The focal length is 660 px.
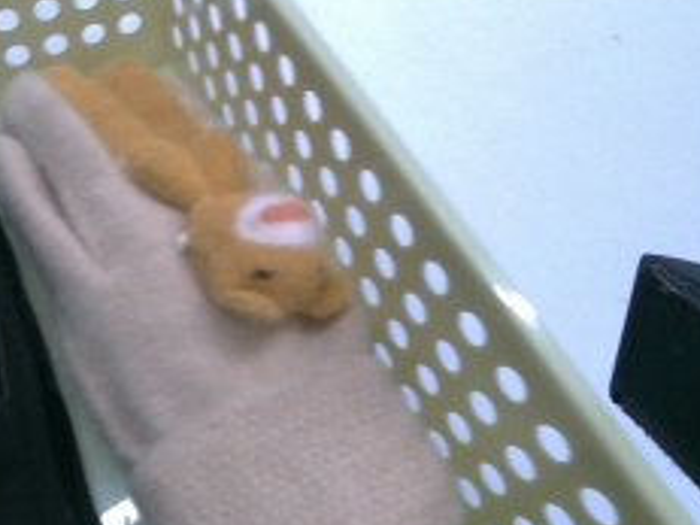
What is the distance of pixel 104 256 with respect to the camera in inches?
7.08

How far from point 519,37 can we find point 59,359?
0.25m

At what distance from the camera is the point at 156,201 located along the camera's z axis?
0.19 m

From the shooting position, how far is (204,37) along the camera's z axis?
0.764ft

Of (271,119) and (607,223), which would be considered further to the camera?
(607,223)

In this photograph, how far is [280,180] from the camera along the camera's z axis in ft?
0.72

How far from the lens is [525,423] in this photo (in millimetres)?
152

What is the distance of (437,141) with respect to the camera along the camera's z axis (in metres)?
0.28

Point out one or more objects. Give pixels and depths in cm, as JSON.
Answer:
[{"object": "pink knit glove", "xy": [192, 371], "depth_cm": 16.7}, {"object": "basket wall", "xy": [474, 371], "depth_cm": 16.1}, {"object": "small orange plush animal", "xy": [231, 220], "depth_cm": 17.3}]

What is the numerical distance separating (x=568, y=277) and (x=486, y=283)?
11.9 centimetres

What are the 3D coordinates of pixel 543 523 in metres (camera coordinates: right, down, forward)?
(0.045, 0.061, 0.158)

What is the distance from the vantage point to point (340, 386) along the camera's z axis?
6.85 inches

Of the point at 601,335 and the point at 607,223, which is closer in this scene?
the point at 601,335

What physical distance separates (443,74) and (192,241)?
6.64 inches

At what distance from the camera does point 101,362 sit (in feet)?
0.56

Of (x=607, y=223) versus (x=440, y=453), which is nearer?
(x=440, y=453)

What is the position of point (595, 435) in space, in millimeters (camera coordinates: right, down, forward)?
(48, 34, 136)

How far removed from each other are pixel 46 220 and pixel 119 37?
0.10 meters
